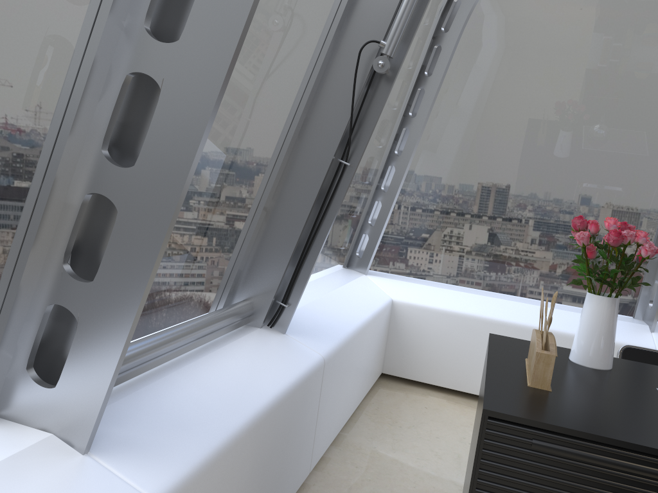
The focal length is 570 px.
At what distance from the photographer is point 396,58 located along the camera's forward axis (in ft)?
8.03

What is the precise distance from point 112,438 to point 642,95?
3.77 metres

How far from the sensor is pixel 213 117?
4.09 ft

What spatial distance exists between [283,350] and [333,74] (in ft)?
4.00

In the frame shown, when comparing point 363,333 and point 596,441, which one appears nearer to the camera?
point 596,441

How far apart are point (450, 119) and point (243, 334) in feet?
8.21

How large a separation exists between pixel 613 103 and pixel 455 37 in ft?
3.76

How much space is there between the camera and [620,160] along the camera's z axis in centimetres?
392

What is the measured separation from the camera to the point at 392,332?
4299mm

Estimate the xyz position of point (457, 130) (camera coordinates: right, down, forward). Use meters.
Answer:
(0.95, -0.86, 4.22)

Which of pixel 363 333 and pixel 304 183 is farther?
pixel 363 333

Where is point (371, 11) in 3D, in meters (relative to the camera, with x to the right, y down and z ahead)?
(0.18, -0.98, 2.38)

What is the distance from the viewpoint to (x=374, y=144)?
390cm

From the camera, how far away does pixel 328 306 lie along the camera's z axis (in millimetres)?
3401

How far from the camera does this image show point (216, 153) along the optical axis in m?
1.98

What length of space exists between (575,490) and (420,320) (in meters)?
2.63

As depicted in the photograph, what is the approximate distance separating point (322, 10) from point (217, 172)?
78cm

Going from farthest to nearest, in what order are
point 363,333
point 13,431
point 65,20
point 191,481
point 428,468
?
1. point 363,333
2. point 428,468
3. point 191,481
4. point 13,431
5. point 65,20

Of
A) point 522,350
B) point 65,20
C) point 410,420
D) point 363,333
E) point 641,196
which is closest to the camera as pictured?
point 65,20

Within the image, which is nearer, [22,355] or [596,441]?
[22,355]

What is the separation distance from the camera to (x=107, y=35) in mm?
1251

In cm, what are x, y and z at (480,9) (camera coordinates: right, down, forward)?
(103, -162, 388)

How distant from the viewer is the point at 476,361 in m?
4.12
